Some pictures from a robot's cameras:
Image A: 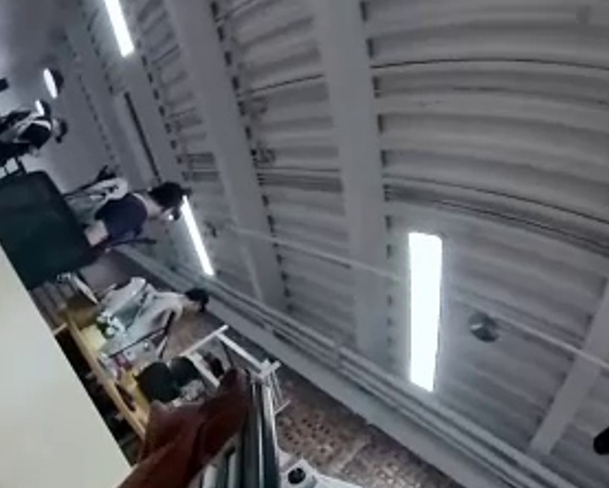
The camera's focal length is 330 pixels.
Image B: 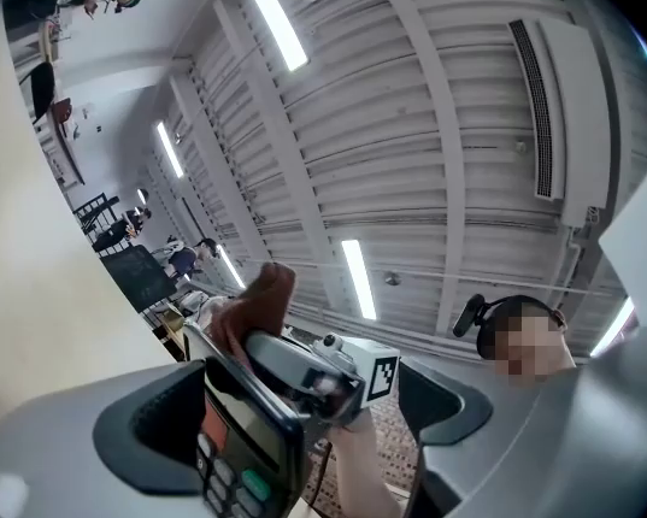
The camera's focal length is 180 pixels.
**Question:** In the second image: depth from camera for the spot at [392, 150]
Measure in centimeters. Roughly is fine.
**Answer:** 180 cm

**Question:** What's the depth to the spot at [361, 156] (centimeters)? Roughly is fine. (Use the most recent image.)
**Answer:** 198 cm

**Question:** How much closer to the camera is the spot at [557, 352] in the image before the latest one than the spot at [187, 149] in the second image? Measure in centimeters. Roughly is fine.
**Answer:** 116 cm

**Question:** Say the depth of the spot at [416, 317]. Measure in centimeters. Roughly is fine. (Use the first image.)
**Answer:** 214 cm

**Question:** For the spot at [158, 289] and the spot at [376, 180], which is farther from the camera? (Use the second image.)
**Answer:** the spot at [376, 180]

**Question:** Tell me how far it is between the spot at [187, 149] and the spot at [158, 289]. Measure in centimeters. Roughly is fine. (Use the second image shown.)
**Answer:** 418 cm

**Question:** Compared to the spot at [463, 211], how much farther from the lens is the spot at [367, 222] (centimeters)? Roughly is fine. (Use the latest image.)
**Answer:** 91 cm

